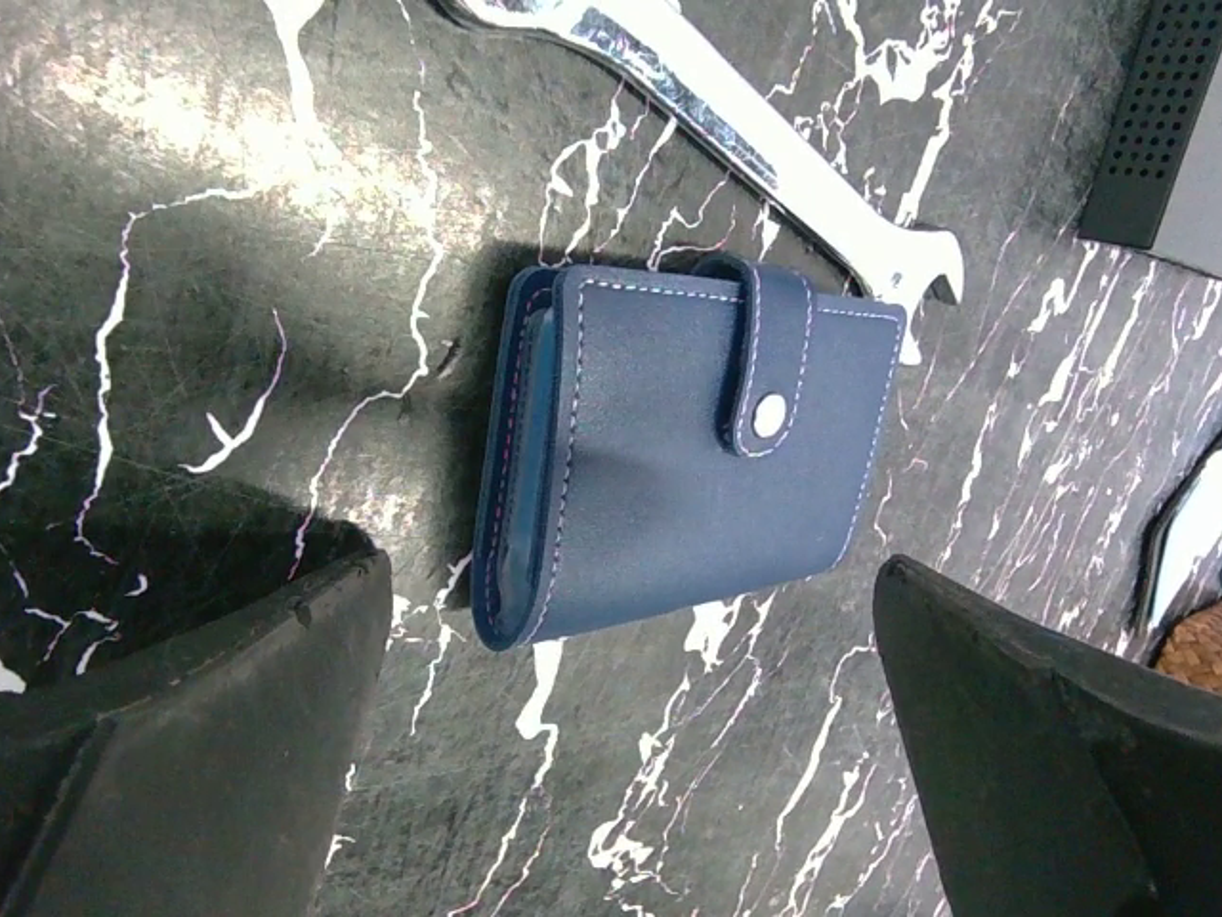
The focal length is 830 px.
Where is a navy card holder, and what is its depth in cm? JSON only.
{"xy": [692, 396], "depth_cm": 16.3}
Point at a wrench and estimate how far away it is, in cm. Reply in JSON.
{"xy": [634, 37], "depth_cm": 14.6}
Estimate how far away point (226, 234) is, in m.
0.116
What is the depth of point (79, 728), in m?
0.068
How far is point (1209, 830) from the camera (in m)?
0.060
